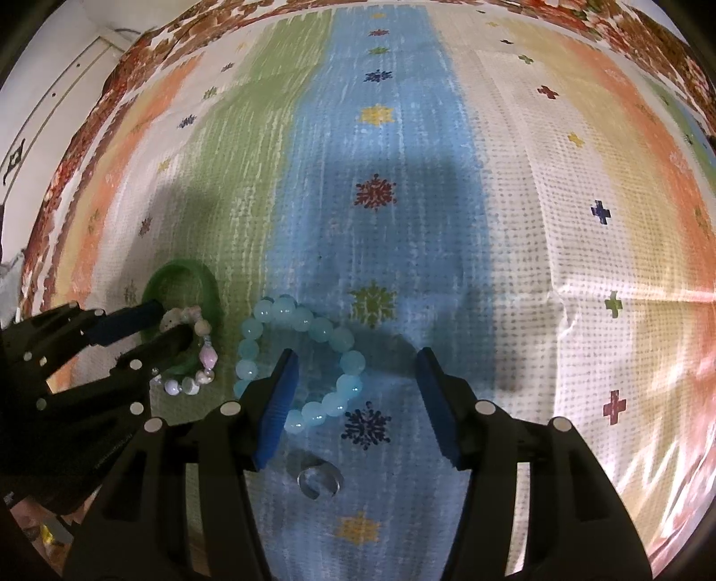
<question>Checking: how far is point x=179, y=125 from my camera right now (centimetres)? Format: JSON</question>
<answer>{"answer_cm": 20.5}</answer>
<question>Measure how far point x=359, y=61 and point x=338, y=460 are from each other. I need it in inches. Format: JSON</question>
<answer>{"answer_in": 11.5}</answer>
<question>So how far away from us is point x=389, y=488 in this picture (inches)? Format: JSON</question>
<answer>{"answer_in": 4.1}</answer>
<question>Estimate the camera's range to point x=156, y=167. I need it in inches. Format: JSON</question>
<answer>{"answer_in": 7.6}</answer>
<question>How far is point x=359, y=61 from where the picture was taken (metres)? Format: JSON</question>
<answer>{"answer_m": 0.181}</answer>
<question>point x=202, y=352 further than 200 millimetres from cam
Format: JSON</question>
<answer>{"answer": false}</answer>
